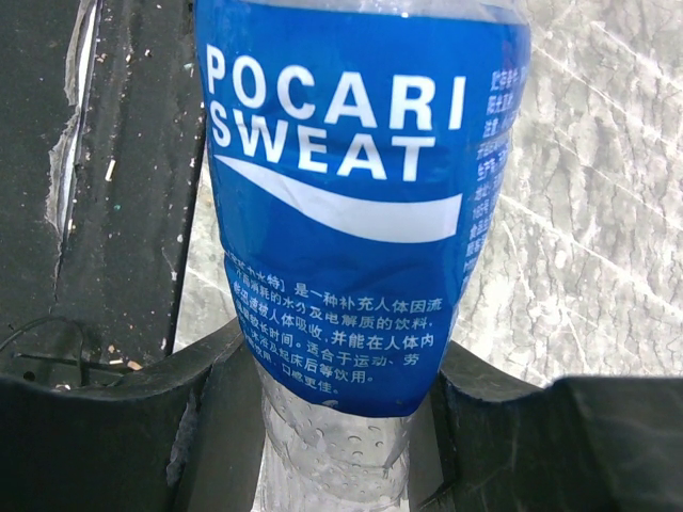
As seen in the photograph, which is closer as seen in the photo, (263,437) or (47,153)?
(263,437)

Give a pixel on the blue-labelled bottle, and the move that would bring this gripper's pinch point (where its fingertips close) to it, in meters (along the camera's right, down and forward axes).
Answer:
[342,203], offset (0.004, -0.025, -0.095)

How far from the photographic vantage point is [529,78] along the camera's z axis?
0.229m

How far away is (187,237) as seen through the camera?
0.228 metres

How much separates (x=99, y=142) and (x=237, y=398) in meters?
0.188

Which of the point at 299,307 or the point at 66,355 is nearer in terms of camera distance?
the point at 299,307

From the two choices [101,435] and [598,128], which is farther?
[598,128]

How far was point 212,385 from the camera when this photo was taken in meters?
0.080

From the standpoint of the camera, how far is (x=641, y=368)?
242 millimetres

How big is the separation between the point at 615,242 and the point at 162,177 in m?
0.254

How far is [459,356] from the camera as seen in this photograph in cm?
9.0

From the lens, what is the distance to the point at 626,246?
23.7 cm

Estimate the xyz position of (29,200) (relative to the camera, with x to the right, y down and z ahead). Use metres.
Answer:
(-0.169, -0.028, 0.219)

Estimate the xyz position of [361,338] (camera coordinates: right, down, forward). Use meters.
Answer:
(0.002, 0.013, 0.066)

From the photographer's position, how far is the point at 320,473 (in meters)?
0.095

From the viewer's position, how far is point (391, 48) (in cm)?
4.5

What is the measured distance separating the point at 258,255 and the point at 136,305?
194 mm

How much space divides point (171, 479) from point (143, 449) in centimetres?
1.5
